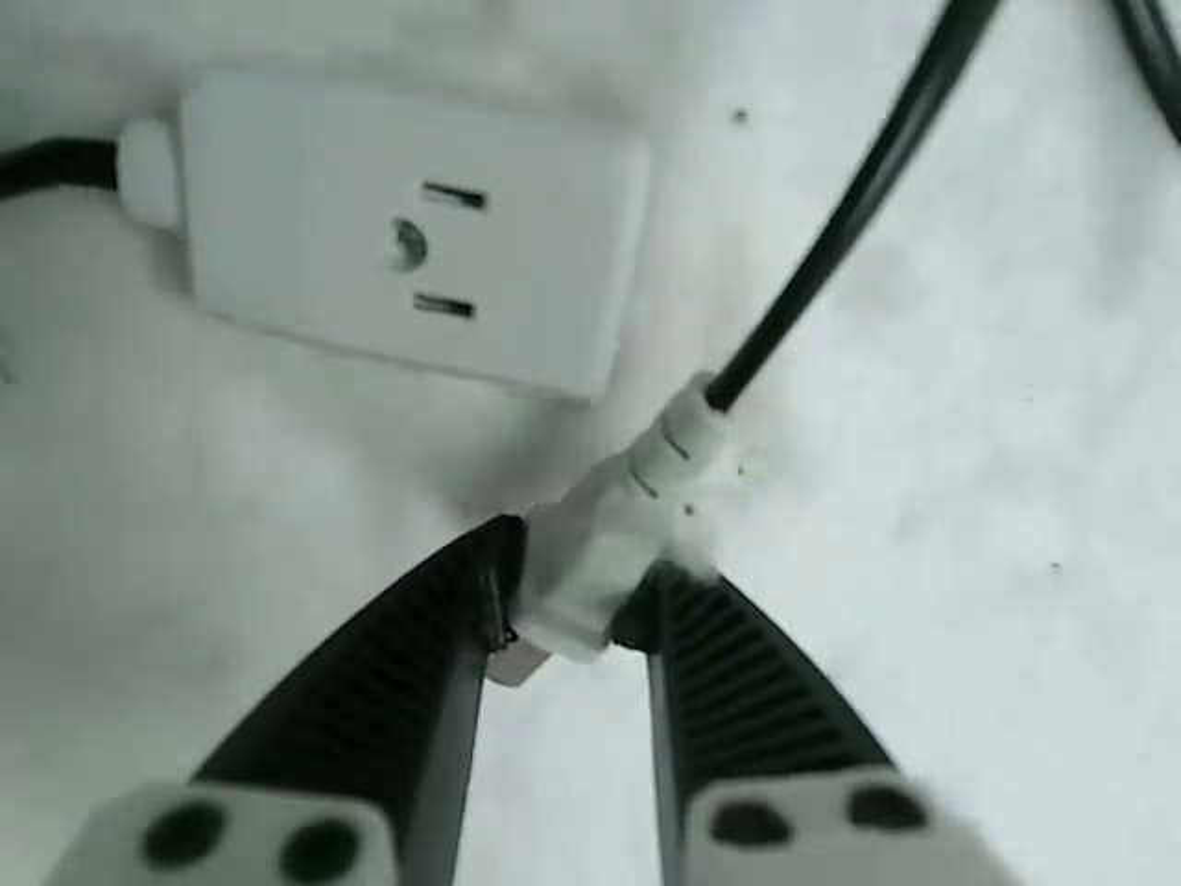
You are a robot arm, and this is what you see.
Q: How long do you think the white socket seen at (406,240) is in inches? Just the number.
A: 2.2
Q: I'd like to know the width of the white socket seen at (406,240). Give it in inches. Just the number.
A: 1.1
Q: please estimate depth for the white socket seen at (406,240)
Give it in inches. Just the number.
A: 3.6
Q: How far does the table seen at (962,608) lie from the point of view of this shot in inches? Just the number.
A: 5.2
